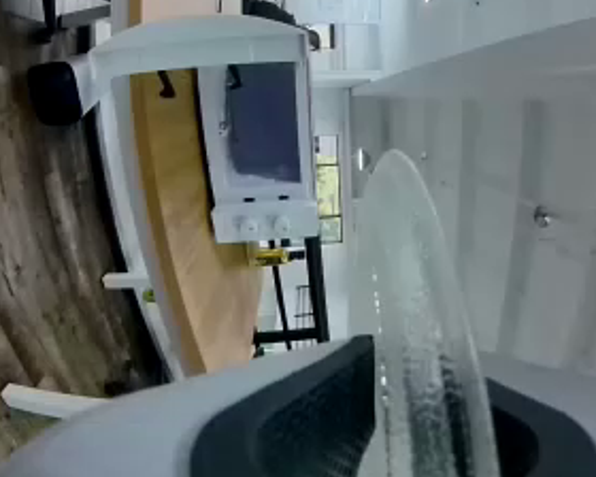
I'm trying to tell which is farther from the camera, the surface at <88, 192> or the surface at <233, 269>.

The surface at <88, 192>

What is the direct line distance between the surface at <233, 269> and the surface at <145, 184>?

0.465 m

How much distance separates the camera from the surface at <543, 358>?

2.941 m

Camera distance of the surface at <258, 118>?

0.686 m

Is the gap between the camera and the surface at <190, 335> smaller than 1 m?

Yes

